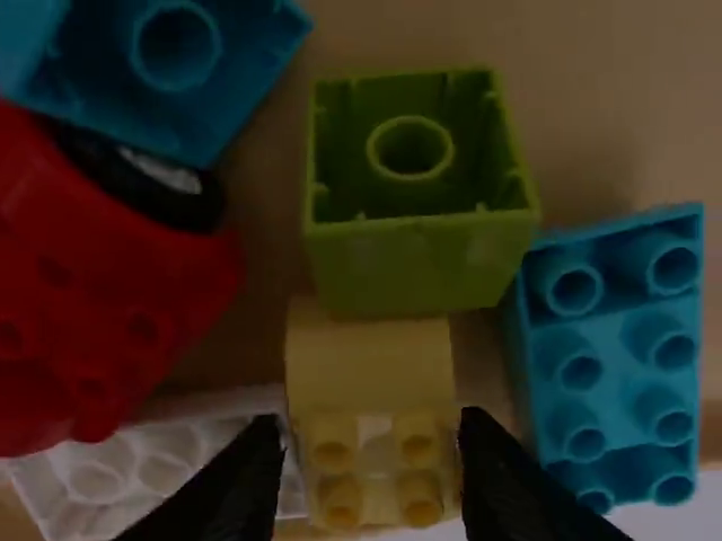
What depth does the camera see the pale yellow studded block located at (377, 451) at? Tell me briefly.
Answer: Roughly 8.8cm.
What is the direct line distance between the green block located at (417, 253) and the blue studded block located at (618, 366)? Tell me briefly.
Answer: Straight line: 4.7cm.
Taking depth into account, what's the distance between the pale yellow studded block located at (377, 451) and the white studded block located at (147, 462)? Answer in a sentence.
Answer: I'd say 5.2cm.
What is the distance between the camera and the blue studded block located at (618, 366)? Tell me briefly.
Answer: 8.1cm.
